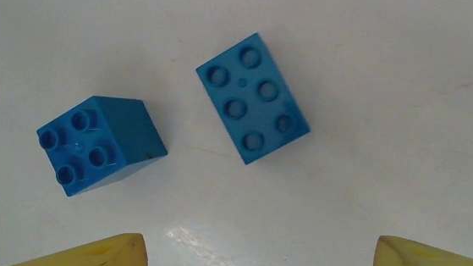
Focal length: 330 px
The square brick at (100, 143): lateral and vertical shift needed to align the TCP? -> Lining up the fingers on the square brick at (100, 143) means moving them 64 millimeters left and 9 millimeters up.
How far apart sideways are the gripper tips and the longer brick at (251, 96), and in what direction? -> With respect to the gripper tips, the lateral displacement of the longer brick at (251, 96) is 4 millimeters left.
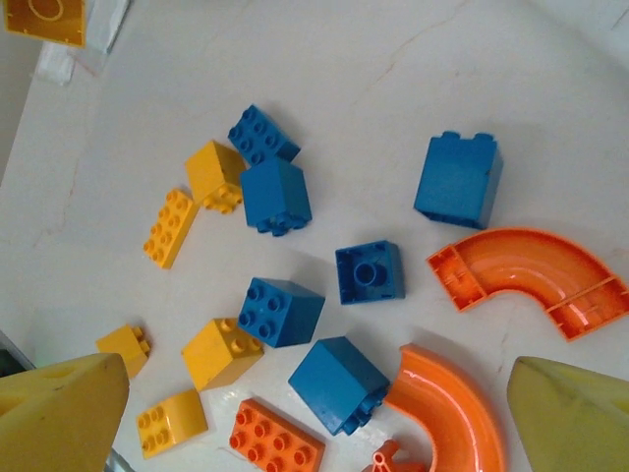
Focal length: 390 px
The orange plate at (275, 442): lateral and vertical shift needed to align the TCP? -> Lining up the fingers on the orange plate means moving them 25 millimeters left and 148 millimeters down.
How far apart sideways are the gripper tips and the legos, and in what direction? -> With respect to the gripper tips, the lateral displacement of the legos is 20 millimeters left.
